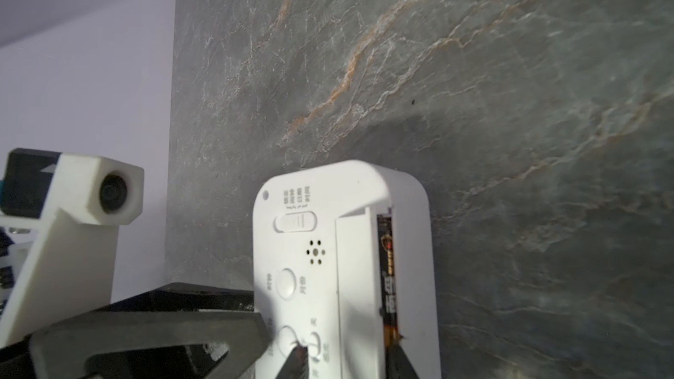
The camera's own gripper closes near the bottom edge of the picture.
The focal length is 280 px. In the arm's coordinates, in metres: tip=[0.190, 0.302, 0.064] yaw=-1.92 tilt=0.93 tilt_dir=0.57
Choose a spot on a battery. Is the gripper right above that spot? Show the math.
Battery: at (388, 273)
Going straight down, the gripper lands at: (357, 359)
Gap right in the image ≈ 0.006 m
Gap up in the image ≈ 0.028 m
Image right, in the arm's axes = (cos(yaw), sin(yaw)) = (cos(-1.92), sin(-1.92)) = (-0.342, -0.940)
Image up, in the arm's axes = (-sin(yaw), cos(yaw)) = (0.940, -0.342)
Move = gap right × image right + gap up × image up = 0.006 × (-0.342, -0.940) + 0.028 × (0.940, -0.342) = (0.024, -0.015) m
Target = tip + move = (0.190, 0.302) + (0.024, -0.015) = (0.214, 0.287) m
Distance to move = √(0.024² + (-0.015)²) = 0.028 m
Lined up (within 0.02 m)? 0.028 ≥ 0.02, so no
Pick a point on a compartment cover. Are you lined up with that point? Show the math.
Compartment cover: at (356, 286)
Going straight down, the gripper lands at: (357, 359)
Gap right in the image ≈ -0.002 m
Gap up in the image ≈ 0.023 m
Image right, in the arm's axes = (cos(yaw), sin(yaw)) = (cos(-1.92), sin(-1.92)) = (-0.342, -0.940)
Image up, in the arm's axes = (-sin(yaw), cos(yaw)) = (0.940, -0.342)
Move = gap right × image right + gap up × image up = -0.002 × (-0.342, -0.940) + 0.023 × (0.940, -0.342) = (0.022, -0.006) m
Target = tip + move = (0.190, 0.302) + (0.022, -0.006) = (0.212, 0.296) m
Distance to move = √(0.022² + (-0.006)²) = 0.023 m
Lined up (within 0.02 m)? 0.023 ≥ 0.02, so no
